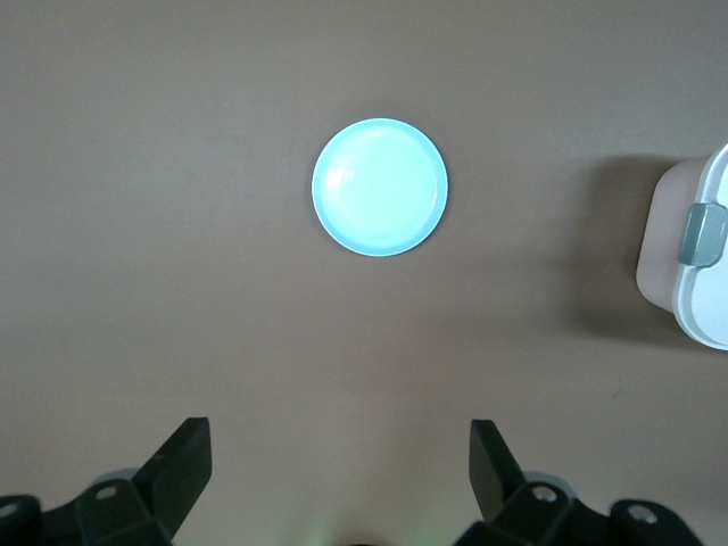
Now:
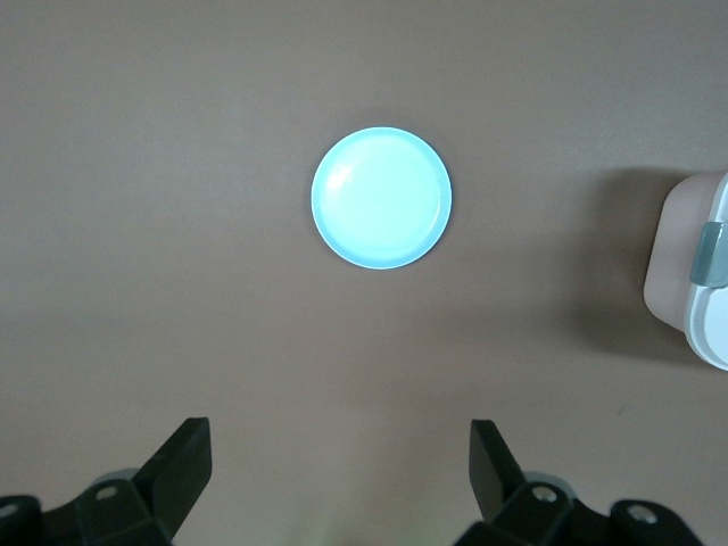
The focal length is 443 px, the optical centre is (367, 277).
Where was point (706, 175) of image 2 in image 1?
[695, 161]
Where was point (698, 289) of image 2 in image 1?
[686, 269]
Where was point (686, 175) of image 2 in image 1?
[676, 162]
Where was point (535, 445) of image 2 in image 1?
[532, 427]
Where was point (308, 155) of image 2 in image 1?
[309, 146]
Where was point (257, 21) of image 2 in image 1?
[259, 17]
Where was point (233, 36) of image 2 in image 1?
[236, 33]
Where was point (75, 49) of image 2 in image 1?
[84, 47]
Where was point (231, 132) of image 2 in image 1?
[234, 125]
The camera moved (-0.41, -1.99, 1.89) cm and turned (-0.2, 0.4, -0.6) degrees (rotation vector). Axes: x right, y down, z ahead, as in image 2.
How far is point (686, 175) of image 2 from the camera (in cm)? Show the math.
In image 1: (676, 162)
Lens distortion: small
With the camera's turn undone = (676, 162) rotated by (0.2, -0.4, 0.6) degrees = (673, 164)
Parallax in x = 673 - 686 = -13 px
Pixels from centre = 673 - 367 = 306 px
Depth = (focal length × move right - pixels from centre × move ahead) / parallax = (443 × (-0.41) - 306 × 1.89) / (-13) = (-181.63 - 578.34) / (-13) = -759.97 / (-13) = 58.5 cm
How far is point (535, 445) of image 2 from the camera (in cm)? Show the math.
In image 1: (532, 427)
Lens distortion: small
With the camera's turn undone = (532, 427) rotated by (0.2, -0.4, 0.6) degrees = (527, 427)
Parallax in y = 427 - 445 = -18 px
Pixels from centre = 427 - 277 = 150 px
Depth = (focal length × move down - pixels from centre × move ahead) / parallax = (443 × (-1.99) - 150 × 1.89) / (-18) = (-881.57 - 283.5) / (-18) = -1165.07 / (-18) = 64.7 cm
